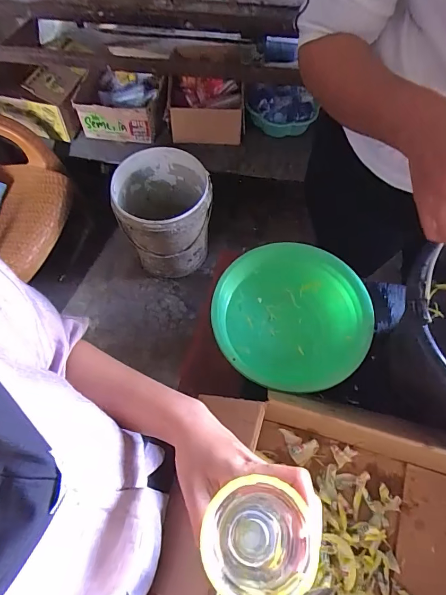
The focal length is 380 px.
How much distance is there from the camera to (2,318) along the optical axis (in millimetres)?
284

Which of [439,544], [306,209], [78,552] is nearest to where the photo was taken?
[78,552]

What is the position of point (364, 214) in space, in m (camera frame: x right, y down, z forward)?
(0.529, -0.309, 1.438)

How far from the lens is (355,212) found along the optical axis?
144.7cm

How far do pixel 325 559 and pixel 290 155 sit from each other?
115.8cm

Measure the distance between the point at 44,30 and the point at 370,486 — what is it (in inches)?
84.68

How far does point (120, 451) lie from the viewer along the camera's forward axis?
322mm

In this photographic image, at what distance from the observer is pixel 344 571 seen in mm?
478

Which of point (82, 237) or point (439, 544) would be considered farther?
point (82, 237)

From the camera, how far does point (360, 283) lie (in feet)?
1.921

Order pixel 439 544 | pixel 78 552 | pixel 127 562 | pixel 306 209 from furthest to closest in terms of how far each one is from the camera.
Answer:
1. pixel 306 209
2. pixel 439 544
3. pixel 127 562
4. pixel 78 552

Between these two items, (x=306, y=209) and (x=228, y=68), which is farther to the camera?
(x=306, y=209)

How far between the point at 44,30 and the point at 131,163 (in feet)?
3.427

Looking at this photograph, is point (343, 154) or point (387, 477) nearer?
point (387, 477)

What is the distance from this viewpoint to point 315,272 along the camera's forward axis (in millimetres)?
613

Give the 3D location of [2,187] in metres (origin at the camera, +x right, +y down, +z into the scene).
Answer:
(-0.713, -0.356, 1.243)

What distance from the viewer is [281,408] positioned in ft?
1.574

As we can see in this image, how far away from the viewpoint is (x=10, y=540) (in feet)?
0.668

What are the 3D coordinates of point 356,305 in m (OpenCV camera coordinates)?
(0.204, 0.012, 0.587)

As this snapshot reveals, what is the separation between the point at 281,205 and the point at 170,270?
0.496m

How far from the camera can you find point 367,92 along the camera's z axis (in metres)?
0.423

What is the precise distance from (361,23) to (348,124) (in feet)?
0.360

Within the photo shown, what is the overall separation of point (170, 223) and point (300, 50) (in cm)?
70.7
